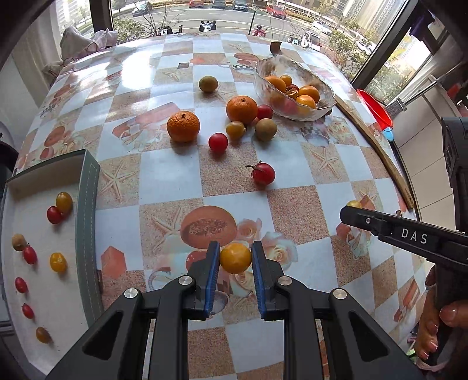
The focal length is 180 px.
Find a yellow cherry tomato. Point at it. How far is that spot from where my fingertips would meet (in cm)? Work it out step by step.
Where the fingertips would meet: at (235, 246), depth ≈ 13.1 cm
Yellow cherry tomato: at (235, 257), depth ≈ 10.8 cm
Ahead = object depth − fingertip depth = 10.8 − 13.1 = -2.3 cm
Right of the fingertips ≈ 0.0 cm
Down from the fingertips ≈ 0.1 cm
Distance = √(ahead² + right² + down²) = √((-2.3)² + 0.0² + 0.1²) = 2.3 cm
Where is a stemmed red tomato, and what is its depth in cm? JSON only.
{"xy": [263, 174], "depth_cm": 17.4}
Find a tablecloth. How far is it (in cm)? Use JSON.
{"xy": [163, 175], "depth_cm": 17.7}
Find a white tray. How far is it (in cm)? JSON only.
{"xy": [87, 204], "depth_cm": 13.4}
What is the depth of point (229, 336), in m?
0.134
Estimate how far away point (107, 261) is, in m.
0.138
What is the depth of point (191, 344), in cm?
12.6
